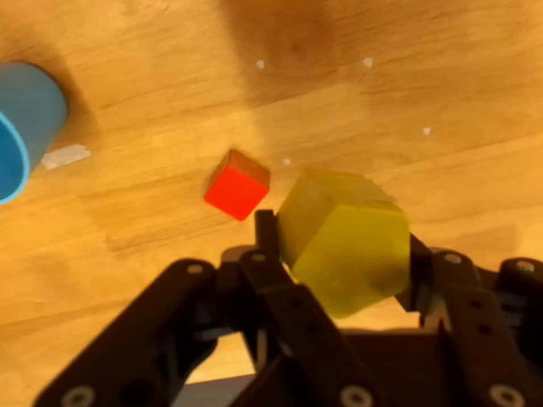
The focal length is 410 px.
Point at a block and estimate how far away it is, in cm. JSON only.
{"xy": [355, 254], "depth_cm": 13.1}
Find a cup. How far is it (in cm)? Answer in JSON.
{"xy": [16, 102], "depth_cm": 25.1}
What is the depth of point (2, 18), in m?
0.281
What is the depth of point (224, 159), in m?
0.328
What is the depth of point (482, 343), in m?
0.085
